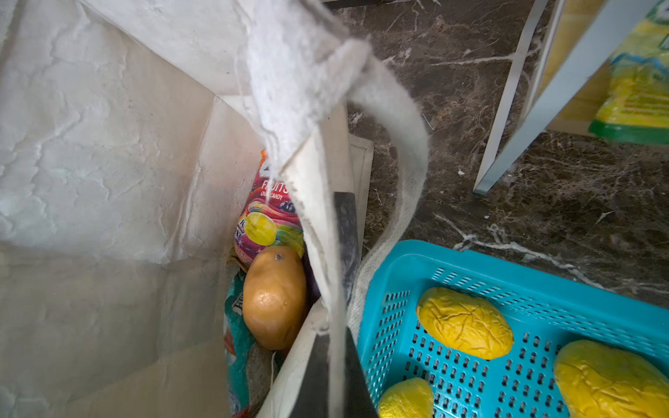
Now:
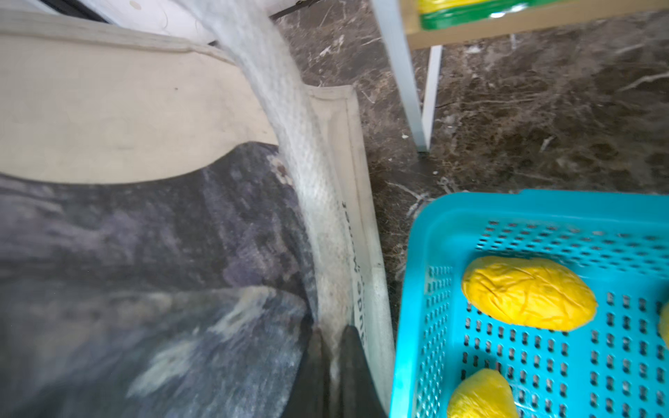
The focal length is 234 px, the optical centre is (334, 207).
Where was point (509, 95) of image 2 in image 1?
[575, 160]
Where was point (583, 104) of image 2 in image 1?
[647, 188]
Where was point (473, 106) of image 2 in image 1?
[537, 161]
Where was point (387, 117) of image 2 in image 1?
[445, 149]
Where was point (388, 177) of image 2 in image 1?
[437, 210]
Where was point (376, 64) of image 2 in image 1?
[441, 89]
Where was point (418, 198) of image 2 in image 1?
[465, 237]
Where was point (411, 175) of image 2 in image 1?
[461, 213]
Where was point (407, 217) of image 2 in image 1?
hidden
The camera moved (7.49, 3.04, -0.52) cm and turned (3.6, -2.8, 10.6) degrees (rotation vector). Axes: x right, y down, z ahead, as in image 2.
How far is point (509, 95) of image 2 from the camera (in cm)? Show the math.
In image 1: (575, 160)
Lens distortion: small, but non-square pixels can throw off triangulation
Estimated depth ≈ 24.9 cm
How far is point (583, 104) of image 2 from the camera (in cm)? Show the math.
In image 1: (647, 188)
Lens distortion: small
With the camera's turn undone = (647, 188) rotated by (-3.6, 2.8, -10.6) degrees = (669, 140)
Disparity in x = 669 − 583 = 86 px
Pixels from centre = 669 − 334 = 335 px
Depth = (focal length × move right − pixels from centre × move ahead) ÷ disparity = (234 × 7.49 − 335 × (-0.52)) ÷ 86 = (1752.66 − (-174.2)) ÷ 86 = 1926.86 ÷ 86 = 22.4 cm
